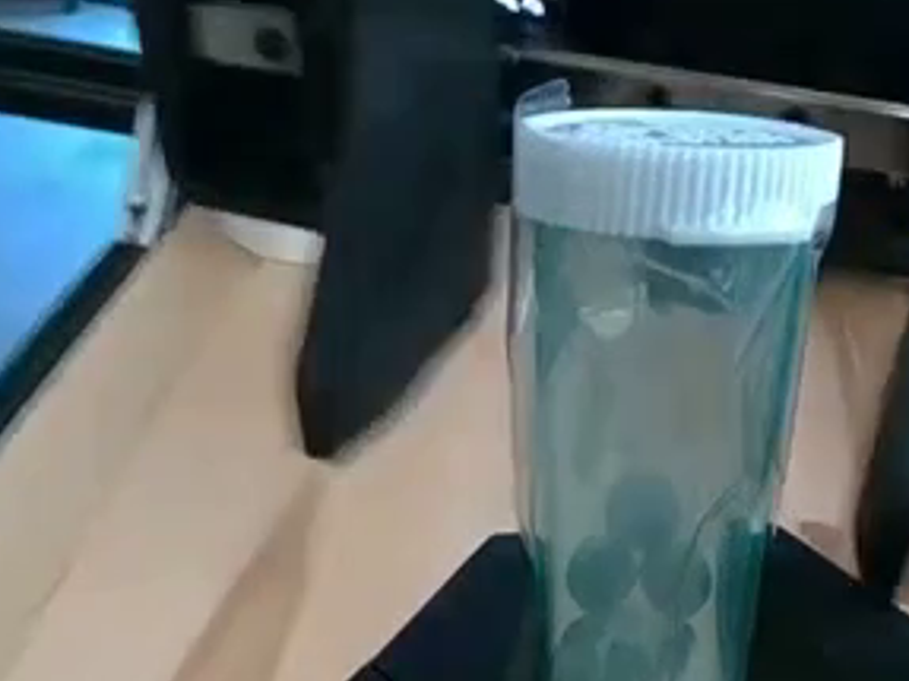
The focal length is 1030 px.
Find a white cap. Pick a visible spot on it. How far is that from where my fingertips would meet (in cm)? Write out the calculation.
Where the fingertips would meet: pixel (641, 572), depth ≈ 10.9 cm
White cap: pixel (679, 175), depth ≈ 8.1 cm
Ahead = object depth - fingertip depth = 8.1 - 10.9 = -2.8 cm
Right of the fingertips ≈ 0.0 cm
Down from the fingertips ≈ -3.6 cm
Straight-line distance = √(ahead² + right² + down²) = √((-2.8)² + 0.0² + (-3.6)²) = 4.6 cm
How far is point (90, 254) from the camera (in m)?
0.490
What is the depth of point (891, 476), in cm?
8.7
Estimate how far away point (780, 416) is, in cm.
9.5
